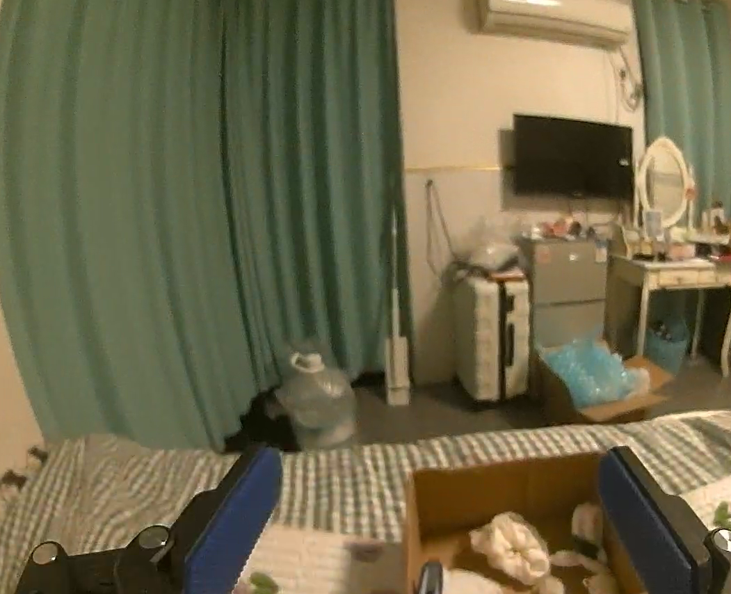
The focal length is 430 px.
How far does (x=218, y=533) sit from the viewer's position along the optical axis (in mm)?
77

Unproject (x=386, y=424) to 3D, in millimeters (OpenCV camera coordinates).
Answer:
(89, 592, 1942)

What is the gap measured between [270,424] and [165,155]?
49.34 inches

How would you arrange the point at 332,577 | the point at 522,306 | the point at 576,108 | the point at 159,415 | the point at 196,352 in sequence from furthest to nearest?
the point at 576,108
the point at 522,306
the point at 196,352
the point at 159,415
the point at 332,577

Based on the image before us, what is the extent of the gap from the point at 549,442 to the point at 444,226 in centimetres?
166.2

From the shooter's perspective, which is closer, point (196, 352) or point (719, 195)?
point (196, 352)

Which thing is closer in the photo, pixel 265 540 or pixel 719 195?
pixel 265 540

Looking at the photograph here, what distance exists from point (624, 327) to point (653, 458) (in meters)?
1.751

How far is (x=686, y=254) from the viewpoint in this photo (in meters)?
1.775

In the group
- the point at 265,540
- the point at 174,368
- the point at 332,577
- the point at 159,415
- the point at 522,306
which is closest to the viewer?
the point at 332,577

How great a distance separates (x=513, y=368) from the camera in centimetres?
184.2

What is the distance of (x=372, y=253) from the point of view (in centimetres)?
219.3

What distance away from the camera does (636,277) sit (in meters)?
1.784

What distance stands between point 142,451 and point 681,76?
291.7 centimetres

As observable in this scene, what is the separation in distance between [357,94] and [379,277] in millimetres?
959

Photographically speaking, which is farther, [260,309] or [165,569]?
[260,309]

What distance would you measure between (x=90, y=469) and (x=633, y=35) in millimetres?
2988

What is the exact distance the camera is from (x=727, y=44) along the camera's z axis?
164.7 centimetres

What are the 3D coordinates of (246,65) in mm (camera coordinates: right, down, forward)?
(-662, -1206, 1963)

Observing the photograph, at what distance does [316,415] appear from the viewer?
5.300 feet

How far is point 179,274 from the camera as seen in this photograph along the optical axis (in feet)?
4.997

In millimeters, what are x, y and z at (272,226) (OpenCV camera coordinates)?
(-484, -364, 2163)

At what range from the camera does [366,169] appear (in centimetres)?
210.5
